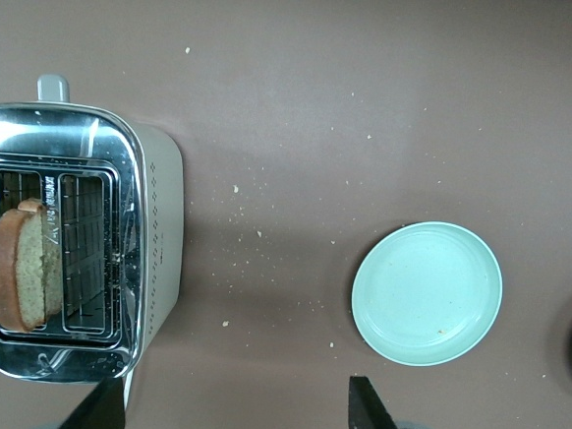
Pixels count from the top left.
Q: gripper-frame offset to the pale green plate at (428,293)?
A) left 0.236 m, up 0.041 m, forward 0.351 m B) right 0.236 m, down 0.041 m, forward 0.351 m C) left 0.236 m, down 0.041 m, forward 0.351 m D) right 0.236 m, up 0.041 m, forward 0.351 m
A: B)
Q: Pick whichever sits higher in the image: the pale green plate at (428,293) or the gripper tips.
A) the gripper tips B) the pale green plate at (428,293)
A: B)
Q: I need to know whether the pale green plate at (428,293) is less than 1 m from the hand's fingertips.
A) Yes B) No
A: A)
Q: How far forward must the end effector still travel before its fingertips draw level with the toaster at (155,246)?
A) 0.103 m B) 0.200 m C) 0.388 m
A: B)
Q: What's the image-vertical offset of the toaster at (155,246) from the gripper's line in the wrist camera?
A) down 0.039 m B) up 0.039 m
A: B)
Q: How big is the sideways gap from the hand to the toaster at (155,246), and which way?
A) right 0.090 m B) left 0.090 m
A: B)
